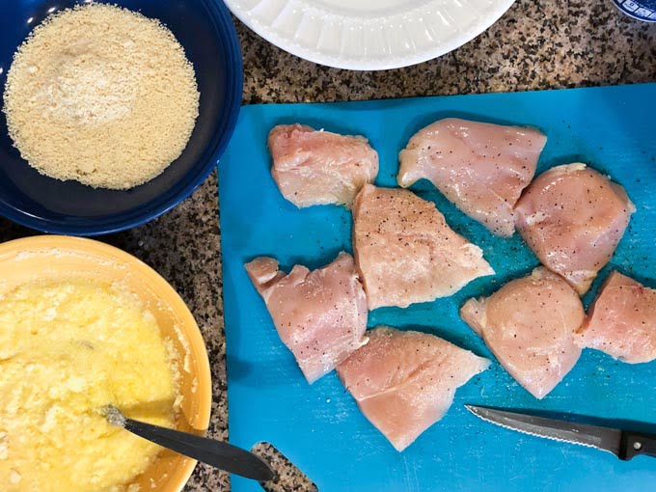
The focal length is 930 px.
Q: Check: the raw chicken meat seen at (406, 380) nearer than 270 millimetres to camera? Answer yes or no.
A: no
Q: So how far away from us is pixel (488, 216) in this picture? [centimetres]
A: 57.6 centimetres
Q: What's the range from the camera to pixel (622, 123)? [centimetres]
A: 57.6 centimetres
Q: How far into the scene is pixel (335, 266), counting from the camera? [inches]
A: 22.6 inches
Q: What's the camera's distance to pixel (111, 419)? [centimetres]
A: 53.4 centimetres
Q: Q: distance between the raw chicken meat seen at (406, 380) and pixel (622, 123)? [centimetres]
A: 20.9 centimetres
